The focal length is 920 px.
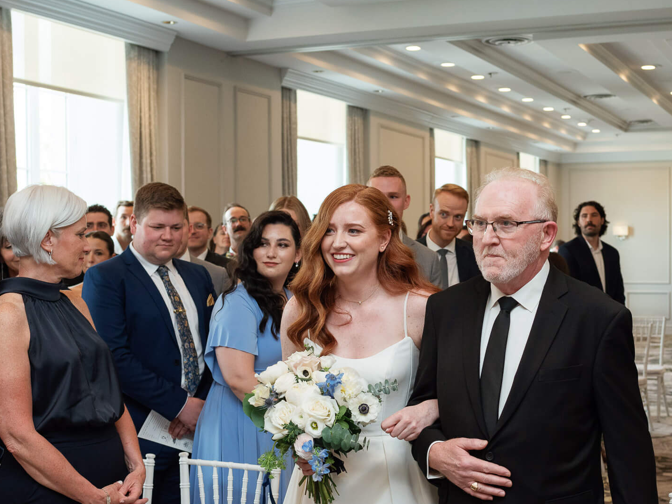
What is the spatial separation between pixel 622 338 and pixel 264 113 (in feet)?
27.6

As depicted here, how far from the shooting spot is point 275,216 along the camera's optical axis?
3861 millimetres

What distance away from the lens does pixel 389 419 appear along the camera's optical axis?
236 centimetres

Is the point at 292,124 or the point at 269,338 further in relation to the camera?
the point at 292,124

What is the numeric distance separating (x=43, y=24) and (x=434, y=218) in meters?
4.01

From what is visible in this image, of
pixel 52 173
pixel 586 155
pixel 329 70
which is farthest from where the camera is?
pixel 586 155

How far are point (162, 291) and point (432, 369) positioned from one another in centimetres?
186

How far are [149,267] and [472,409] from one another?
2128 mm

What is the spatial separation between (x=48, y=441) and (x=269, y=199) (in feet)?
25.8

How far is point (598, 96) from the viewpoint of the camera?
14.0 m

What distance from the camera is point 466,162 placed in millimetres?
15702

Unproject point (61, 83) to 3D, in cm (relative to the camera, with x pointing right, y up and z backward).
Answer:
(-230, 141, -808)

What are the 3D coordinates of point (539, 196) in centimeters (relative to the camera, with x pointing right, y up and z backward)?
(50, 14, -226)

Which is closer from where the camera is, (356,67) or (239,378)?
(239,378)

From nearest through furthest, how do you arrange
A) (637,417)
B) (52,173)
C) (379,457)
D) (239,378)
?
1. (637,417)
2. (379,457)
3. (239,378)
4. (52,173)

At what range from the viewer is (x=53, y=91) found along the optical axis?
8055mm

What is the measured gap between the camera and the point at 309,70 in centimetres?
1055

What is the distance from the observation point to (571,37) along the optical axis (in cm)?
848

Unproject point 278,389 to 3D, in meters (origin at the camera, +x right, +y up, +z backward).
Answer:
(-0.15, -0.36, -2.40)

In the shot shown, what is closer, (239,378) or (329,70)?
(239,378)

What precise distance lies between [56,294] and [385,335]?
0.94 meters

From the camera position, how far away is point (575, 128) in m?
17.6

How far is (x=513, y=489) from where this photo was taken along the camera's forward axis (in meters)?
2.13
